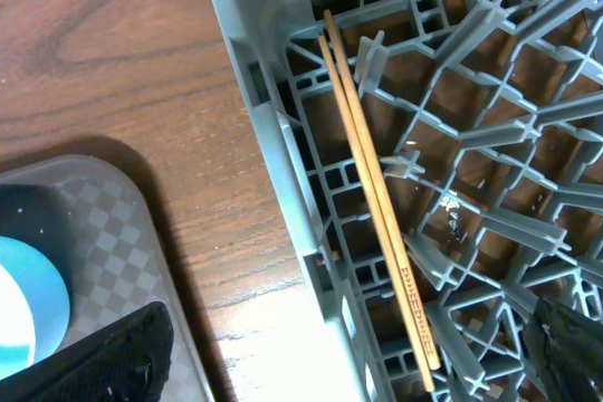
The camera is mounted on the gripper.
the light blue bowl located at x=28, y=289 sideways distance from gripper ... Left by 191 millimeters
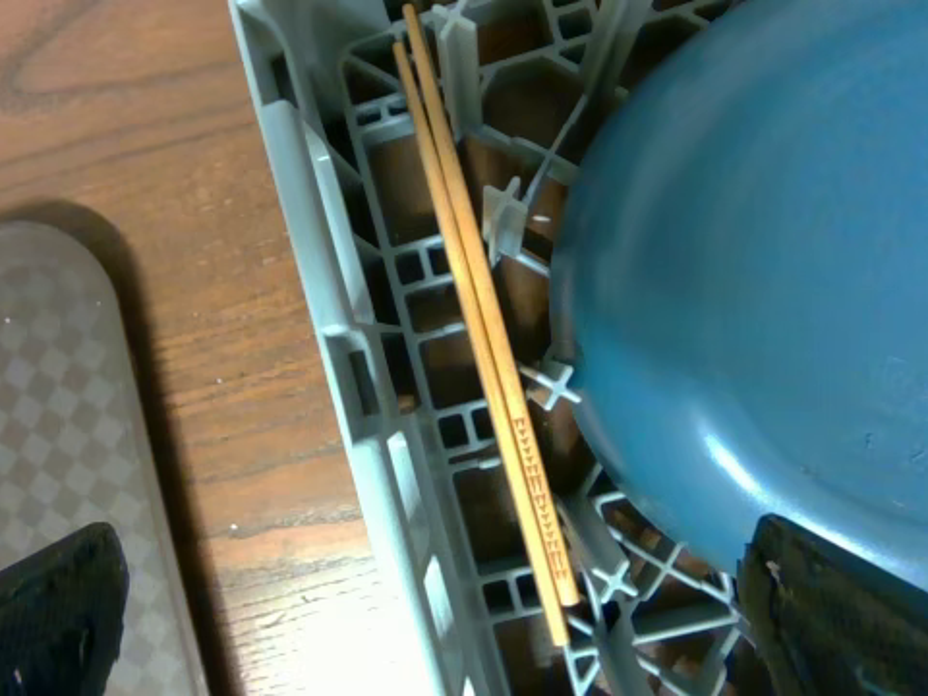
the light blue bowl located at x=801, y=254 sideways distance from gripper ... Right by 94 millimeters
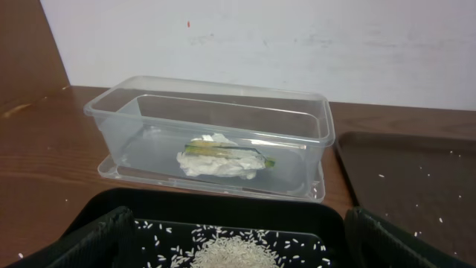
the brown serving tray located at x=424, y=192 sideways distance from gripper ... Right by 257 millimeters
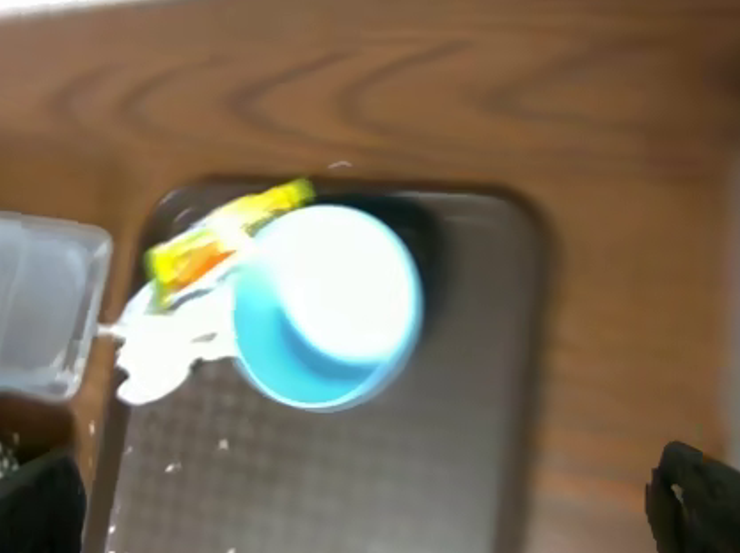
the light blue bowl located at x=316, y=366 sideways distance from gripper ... Left by 28 millimeters
